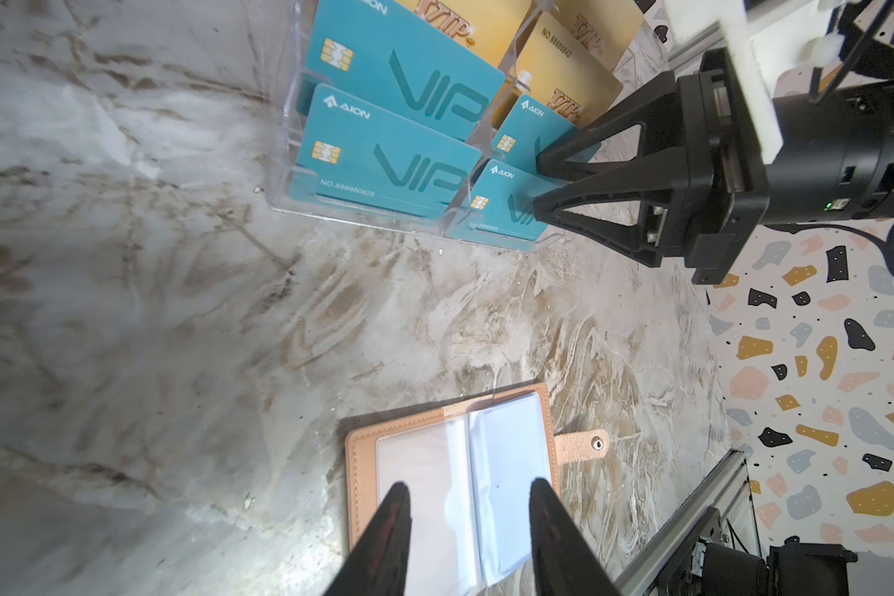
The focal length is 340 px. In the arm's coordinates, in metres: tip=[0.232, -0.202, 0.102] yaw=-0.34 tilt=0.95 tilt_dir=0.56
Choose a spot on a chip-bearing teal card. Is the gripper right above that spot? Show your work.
Chip-bearing teal card: pixel (380, 52)
Spot straight below the gripper: (342, 462)
Error right in the picture ~ -0.019 m (measured parallel to the ground, though from here the point appears right of the landing spot)
Error up in the picture ~ 0.159 m
Picture right, in the arm's axes = (cos(yaw), sin(yaw)) = (cos(-0.34), sin(-0.34)) = (0.943, -0.333)
Picture up, in the arm's axes = (-sin(yaw), cos(yaw)) = (0.333, 0.943)
Move = error right * picture right + error up * picture up = -0.019 * (0.943, -0.333) + 0.159 * (0.333, 0.943) = (0.035, 0.156) m
New position = tip + move = (0.232, -0.202) + (0.035, 0.156) = (0.267, -0.046) m
Distance to move = sqrt(0.035**2 + 0.156**2) = 0.160 m
Lined up (within 0.02 m)? 0.160 >= 0.02, so no
